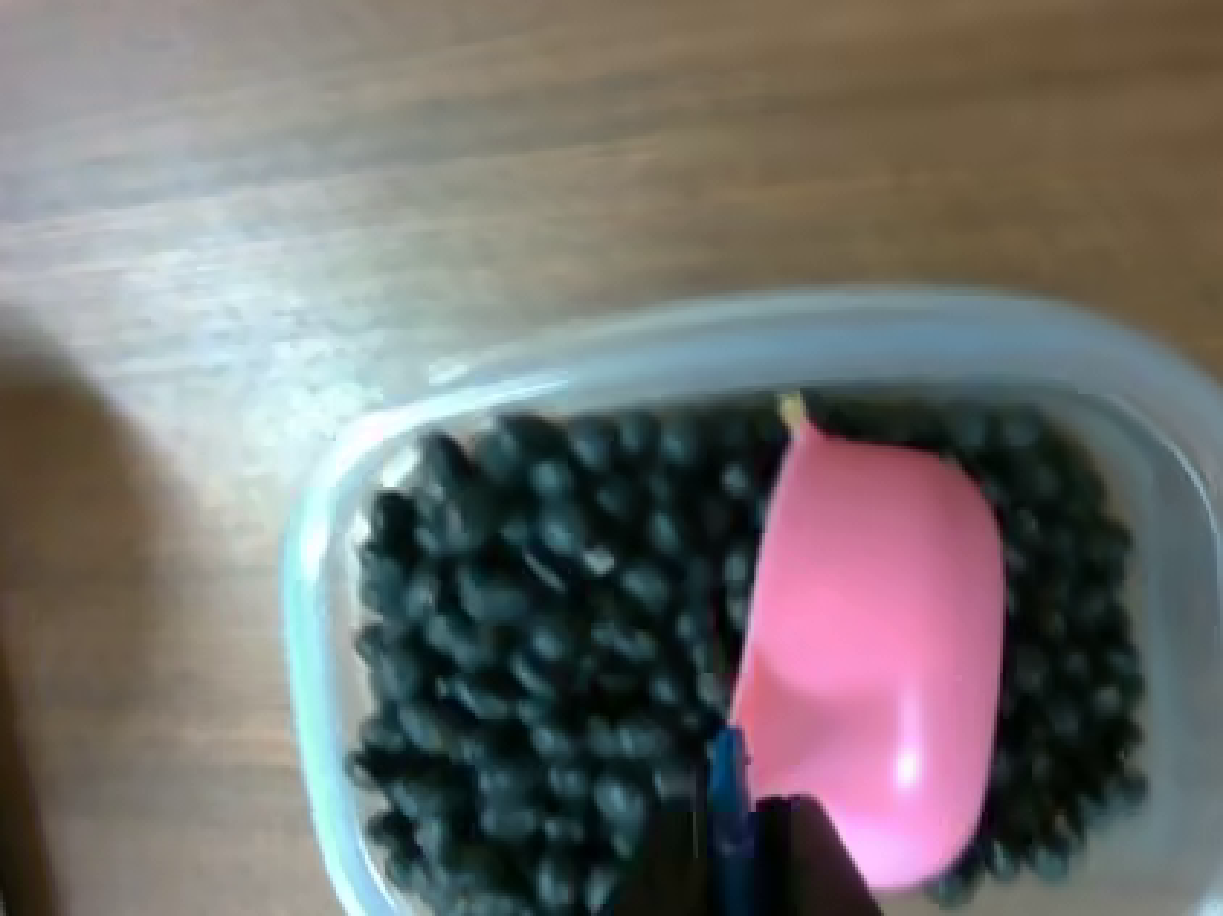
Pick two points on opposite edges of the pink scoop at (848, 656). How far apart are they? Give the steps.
True span ≈ 3.8 cm
Edge pixels: (750, 639), (998, 684)
Span in pixels = √((998 - 750)² + (684 - 639)²) = 252 px
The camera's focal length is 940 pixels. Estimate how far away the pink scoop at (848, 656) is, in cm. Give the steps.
Distance = focal length × true span / span in pixels = 940 × 3.8 / 252 = 14.2 cm
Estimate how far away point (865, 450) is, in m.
0.144
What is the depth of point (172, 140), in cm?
24.1
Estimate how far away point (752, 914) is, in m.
0.077
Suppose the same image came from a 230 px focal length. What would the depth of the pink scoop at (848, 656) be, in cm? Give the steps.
Distance = focal length × true span / span in pixels = 230 × 3.8 / 252 = 3.5 cm
